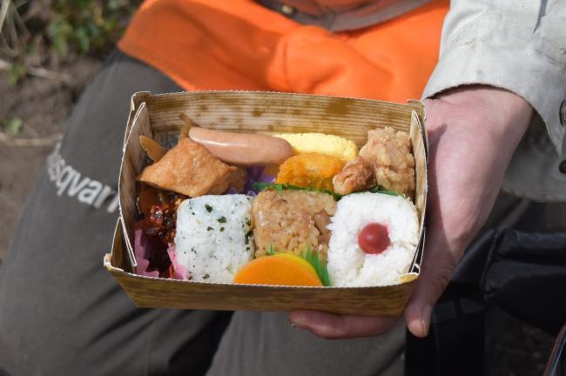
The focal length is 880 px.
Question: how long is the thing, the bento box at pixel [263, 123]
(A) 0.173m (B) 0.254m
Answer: (A) 0.173m

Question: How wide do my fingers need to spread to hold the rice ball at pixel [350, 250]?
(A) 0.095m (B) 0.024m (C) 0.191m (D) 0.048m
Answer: (D) 0.048m

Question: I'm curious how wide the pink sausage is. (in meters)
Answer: 0.018m.

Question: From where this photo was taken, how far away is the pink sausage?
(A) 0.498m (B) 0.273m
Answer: (A) 0.498m

